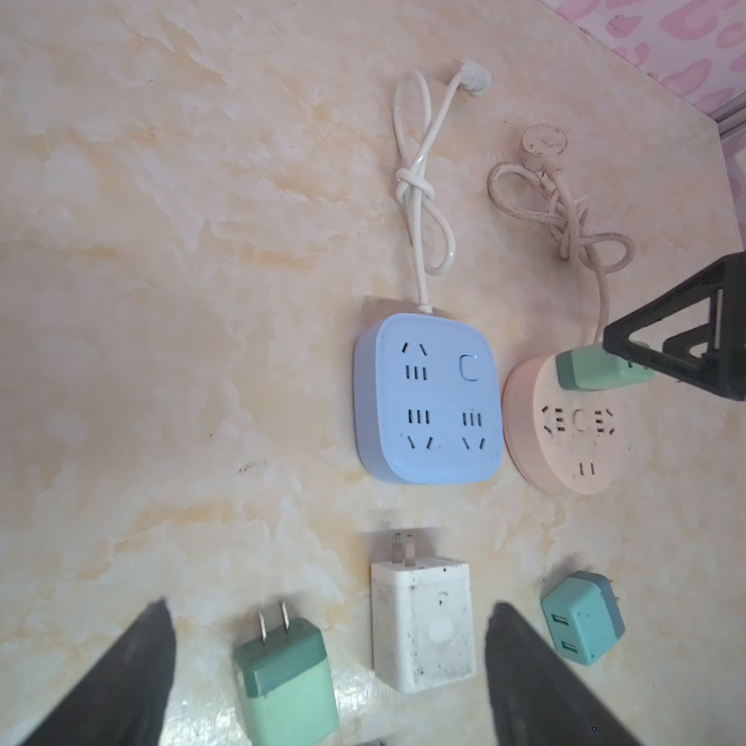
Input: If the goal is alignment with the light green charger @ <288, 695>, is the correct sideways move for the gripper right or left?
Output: left
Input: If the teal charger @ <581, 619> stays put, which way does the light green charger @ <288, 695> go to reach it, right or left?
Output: right
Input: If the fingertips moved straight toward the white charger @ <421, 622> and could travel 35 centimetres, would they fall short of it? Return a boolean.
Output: false
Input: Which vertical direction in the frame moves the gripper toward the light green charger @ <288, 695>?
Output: down
